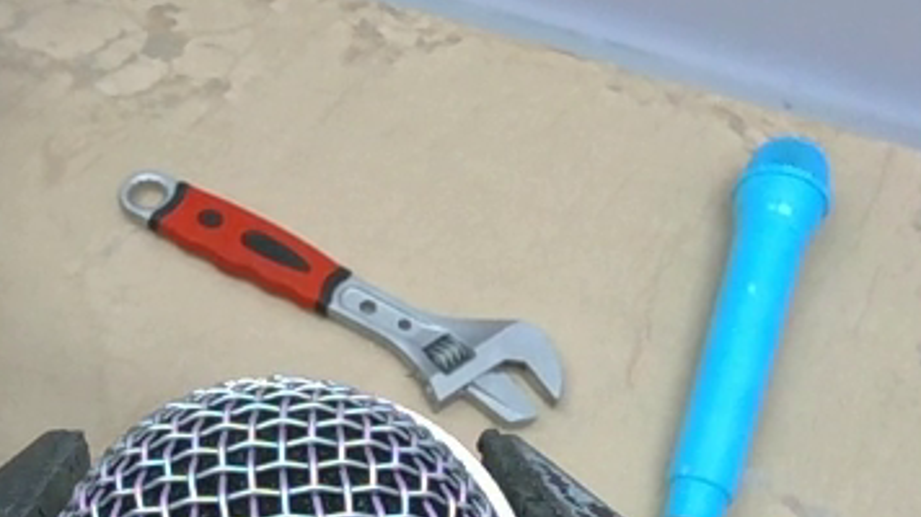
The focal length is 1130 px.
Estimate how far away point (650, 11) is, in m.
0.686
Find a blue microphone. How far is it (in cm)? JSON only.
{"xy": [782, 192], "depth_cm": 58.5}
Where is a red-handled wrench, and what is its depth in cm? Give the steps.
Pixel: (456, 352)
Edge pixels: (148, 226), (557, 395)
Size in the image = sqrt((557 - 148)^2 + (395 - 226)^2) = 443 px
True size ≈ 22.9 cm
Depth = focal length * true size / size in the image = 1130 * 22.9 / 443 = 58.4 cm
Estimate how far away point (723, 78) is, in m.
0.686
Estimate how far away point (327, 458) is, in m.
0.109
